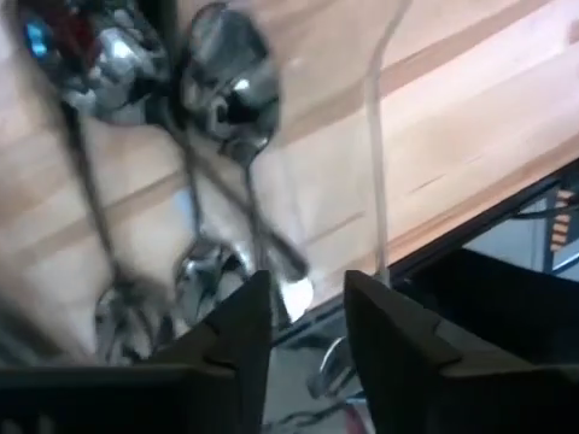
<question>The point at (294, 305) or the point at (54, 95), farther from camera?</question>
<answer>The point at (294, 305), I'd say.</answer>
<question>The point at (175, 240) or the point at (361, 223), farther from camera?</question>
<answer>The point at (361, 223), I'd say.</answer>
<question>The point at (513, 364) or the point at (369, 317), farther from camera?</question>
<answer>The point at (369, 317), I'd say.</answer>
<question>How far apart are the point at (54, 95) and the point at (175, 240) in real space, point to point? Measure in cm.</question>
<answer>Close to 9.5 centimetres.</answer>
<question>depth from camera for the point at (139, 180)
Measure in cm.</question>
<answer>19.8 centimetres from the camera.</answer>
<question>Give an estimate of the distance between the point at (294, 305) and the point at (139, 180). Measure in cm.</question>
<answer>Around 14.9 centimetres, point to point.</answer>
